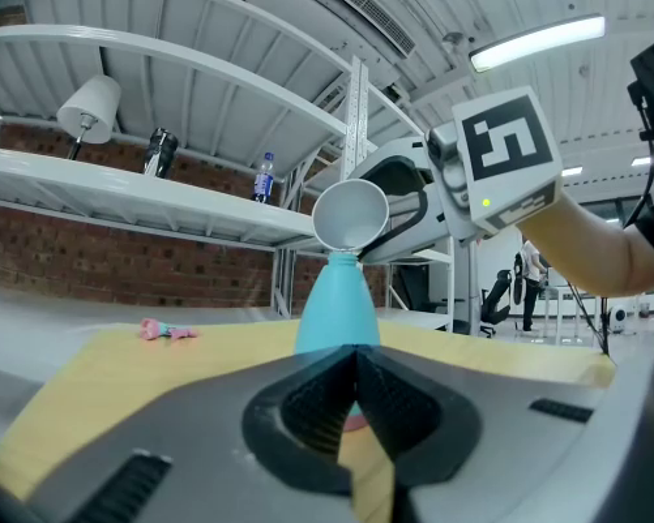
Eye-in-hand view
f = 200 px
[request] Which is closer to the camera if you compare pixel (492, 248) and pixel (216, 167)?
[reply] That's pixel (216, 167).
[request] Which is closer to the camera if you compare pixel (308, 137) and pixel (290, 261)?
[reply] That's pixel (308, 137).
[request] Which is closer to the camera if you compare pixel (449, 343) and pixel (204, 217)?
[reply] That's pixel (449, 343).
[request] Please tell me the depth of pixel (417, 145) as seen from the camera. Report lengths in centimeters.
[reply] I'd estimate 16.4 centimetres.
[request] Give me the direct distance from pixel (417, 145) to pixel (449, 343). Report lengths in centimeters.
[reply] About 33.6 centimetres apart.
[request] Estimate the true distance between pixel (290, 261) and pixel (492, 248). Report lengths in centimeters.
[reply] Looks like 490.1 centimetres.
